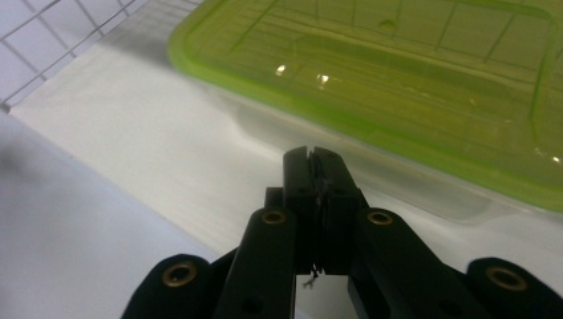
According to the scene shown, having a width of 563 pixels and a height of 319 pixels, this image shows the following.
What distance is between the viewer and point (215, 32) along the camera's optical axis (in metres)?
0.12

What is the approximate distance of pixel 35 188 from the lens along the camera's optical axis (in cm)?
16.4

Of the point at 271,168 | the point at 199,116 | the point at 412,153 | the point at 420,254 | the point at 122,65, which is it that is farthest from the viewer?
the point at 122,65

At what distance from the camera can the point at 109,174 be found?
14.6 centimetres

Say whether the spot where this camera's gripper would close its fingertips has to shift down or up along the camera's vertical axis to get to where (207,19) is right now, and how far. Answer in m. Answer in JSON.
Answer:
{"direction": "up", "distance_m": 0.066}

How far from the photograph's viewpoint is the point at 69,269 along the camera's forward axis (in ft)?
0.45

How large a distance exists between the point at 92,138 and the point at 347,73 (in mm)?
149

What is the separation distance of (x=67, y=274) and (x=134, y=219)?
0.123 ft

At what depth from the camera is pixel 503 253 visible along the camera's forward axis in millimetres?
108

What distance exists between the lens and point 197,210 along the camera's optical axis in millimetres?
131

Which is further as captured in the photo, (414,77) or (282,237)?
(414,77)

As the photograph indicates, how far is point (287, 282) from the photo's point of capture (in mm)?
51

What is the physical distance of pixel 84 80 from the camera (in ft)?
0.61

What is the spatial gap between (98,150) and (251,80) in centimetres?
10.5

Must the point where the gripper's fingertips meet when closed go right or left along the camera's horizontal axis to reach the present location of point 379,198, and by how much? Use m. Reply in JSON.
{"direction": "right", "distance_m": 0.033}

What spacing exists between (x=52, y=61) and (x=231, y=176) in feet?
0.51

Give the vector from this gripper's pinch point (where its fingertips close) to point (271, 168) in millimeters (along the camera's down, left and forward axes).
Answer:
(-2, 13, 25)

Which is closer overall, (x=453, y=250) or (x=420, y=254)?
(x=420, y=254)

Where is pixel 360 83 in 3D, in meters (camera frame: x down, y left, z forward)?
(-0.043, -0.045, 0.165)

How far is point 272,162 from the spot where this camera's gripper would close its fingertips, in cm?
3.0

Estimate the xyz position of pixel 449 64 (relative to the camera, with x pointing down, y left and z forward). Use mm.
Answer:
(-52, -93, 158)

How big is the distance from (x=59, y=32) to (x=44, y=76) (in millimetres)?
30

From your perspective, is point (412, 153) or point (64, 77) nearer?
point (412, 153)

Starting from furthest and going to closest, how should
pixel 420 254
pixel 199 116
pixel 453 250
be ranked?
1. pixel 199 116
2. pixel 453 250
3. pixel 420 254

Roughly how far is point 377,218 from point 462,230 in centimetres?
6.6

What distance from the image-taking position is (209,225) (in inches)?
4.98

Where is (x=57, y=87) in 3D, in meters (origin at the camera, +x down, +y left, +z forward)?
(-0.047, 0.144, 0.185)
